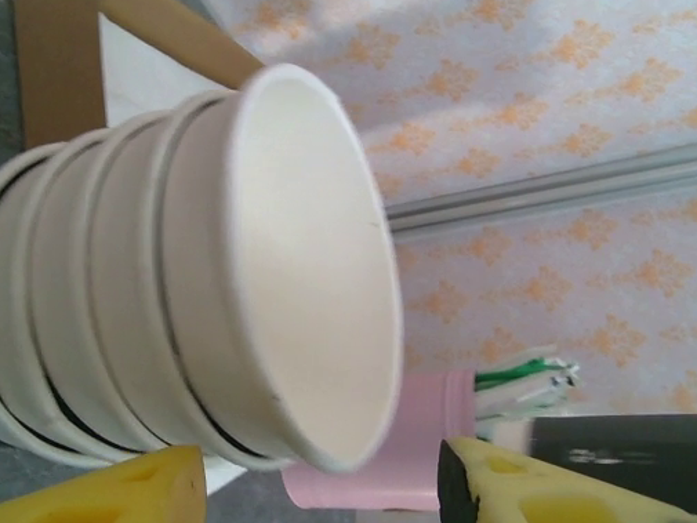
Question: Find the depth of the surface at x=65, y=359. No need to be exact.
Answer: about 10 cm

Question: What's the distance from my viewpoint to the surface at x=330, y=82? No need to be exact.
Answer: about 57 cm

Question: How far from the camera would you say the surface at x=556, y=496 is? No need to be exact.
Answer: about 7 cm

Question: Of the two, the surface at x=167, y=373 and the surface at x=72, y=32, which is closest to the camera?
Answer: the surface at x=167, y=373

Question: Which one is closer up, the surface at x=425, y=65 or the surface at x=84, y=298?
Answer: the surface at x=84, y=298

